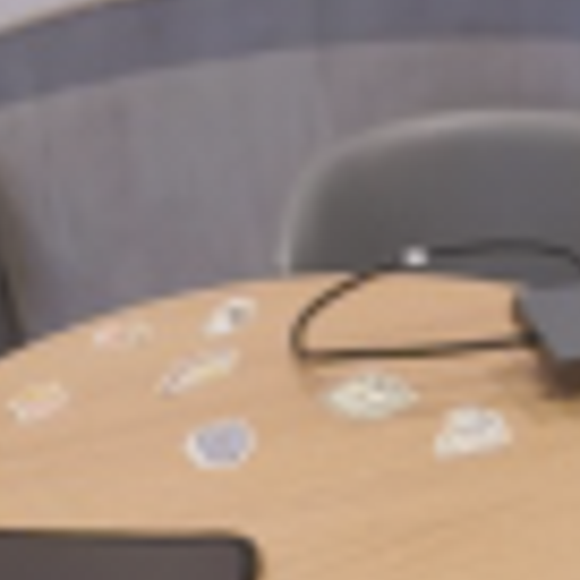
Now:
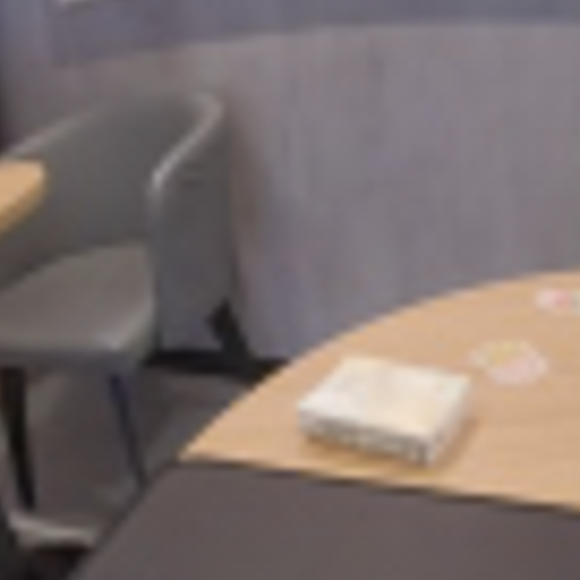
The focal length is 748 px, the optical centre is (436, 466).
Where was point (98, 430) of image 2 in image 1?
out of view
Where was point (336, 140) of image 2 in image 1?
[92, 195]
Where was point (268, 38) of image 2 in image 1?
[23, 103]
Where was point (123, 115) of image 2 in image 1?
out of view
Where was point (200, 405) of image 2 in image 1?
hidden
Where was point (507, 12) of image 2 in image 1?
[234, 48]
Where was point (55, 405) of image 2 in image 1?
out of view
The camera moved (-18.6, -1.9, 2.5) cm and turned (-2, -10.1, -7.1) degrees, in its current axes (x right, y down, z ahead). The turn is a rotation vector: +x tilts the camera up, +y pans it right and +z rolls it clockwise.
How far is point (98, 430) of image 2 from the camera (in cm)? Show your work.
Same point in image 1: out of view, so can't triangulate
Depth by eye ≈ 173.5 cm
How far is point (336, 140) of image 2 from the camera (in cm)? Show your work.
Same point in image 1: (92, 195)
Lens distortion: too large to triangulate
Depth by eye ≈ 139.9 cm
